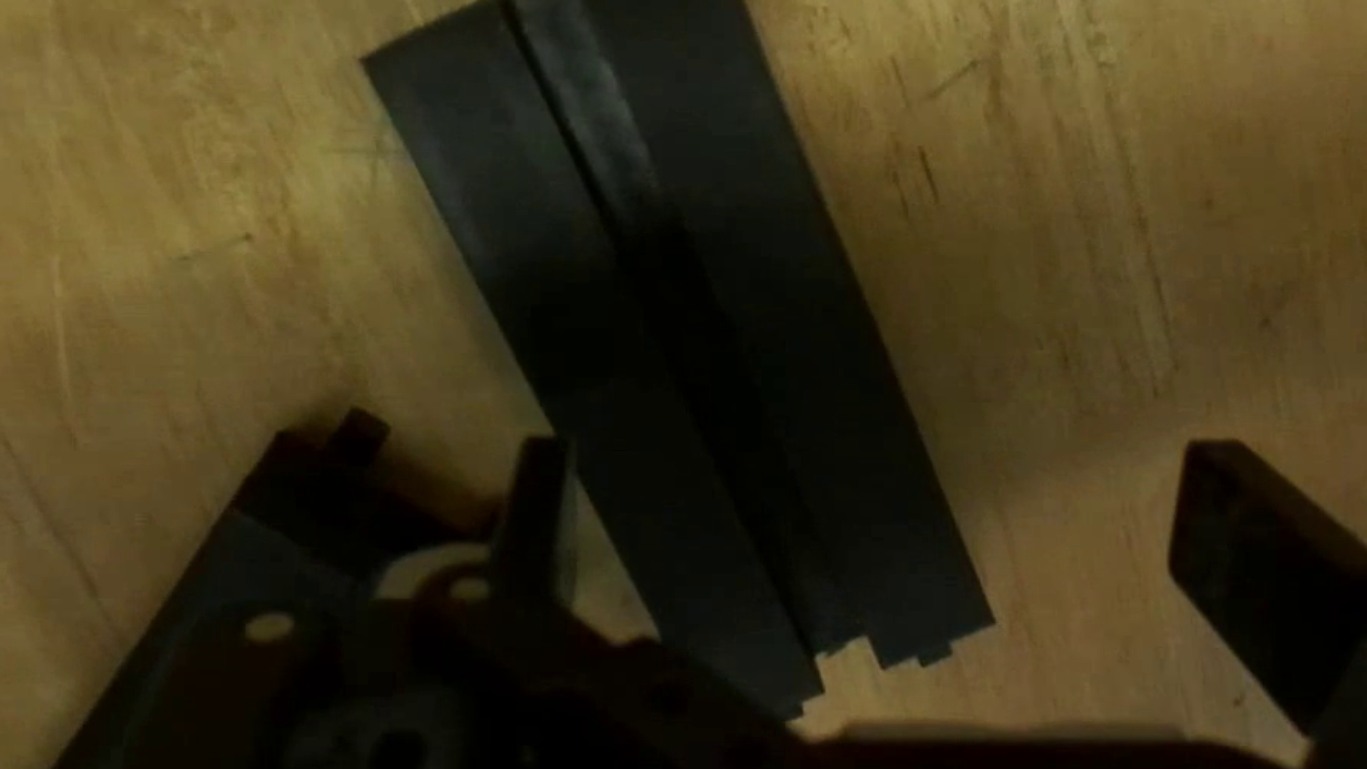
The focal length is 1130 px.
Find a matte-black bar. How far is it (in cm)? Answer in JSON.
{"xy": [454, 83], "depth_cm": 19.2}
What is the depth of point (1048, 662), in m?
0.250
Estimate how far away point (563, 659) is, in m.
0.098
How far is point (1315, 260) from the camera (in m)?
0.223
